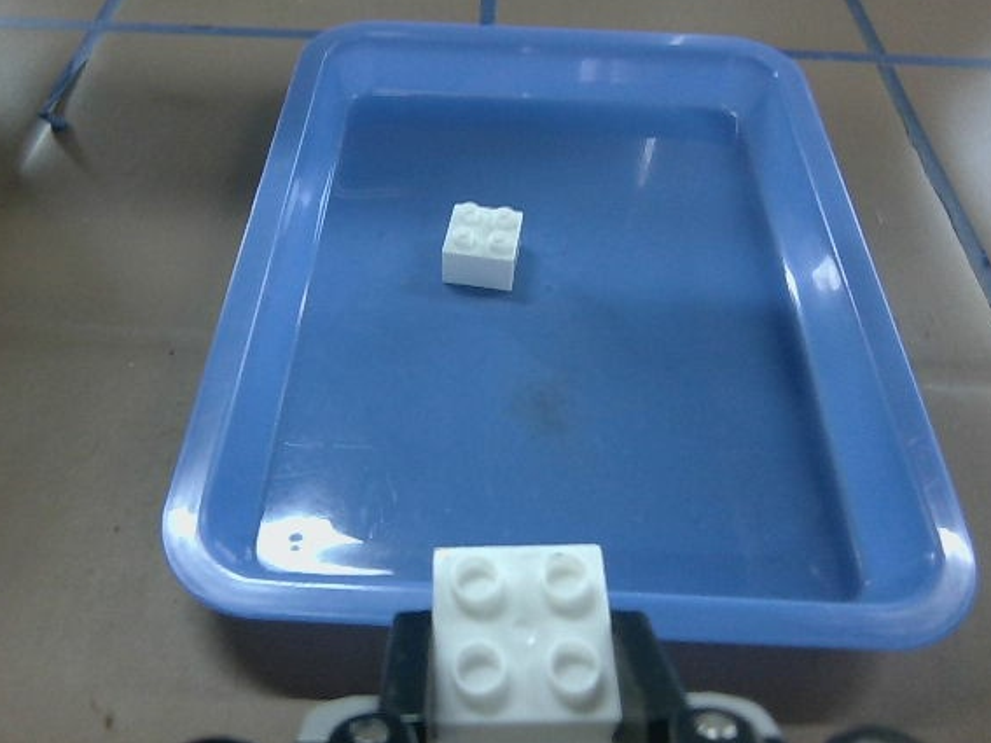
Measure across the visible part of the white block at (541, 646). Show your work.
True span ≈ 3.0 cm
Opposite edges: (434, 649), (610, 645)
Span in the image = √((610 - 434)² + (649 - 645)²) = 176 px
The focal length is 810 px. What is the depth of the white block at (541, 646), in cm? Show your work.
Distance from the camera = focal length × true span / span in the image = 810 × 3.0 / 176 = 13.8 cm
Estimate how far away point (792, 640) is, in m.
0.240
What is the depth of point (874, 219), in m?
0.402
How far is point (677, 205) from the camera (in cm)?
40.4
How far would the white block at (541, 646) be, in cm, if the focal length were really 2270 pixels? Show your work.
Distance from the camera = focal length × true span / span in the image = 2270 × 3.0 / 176 = 38.7 cm
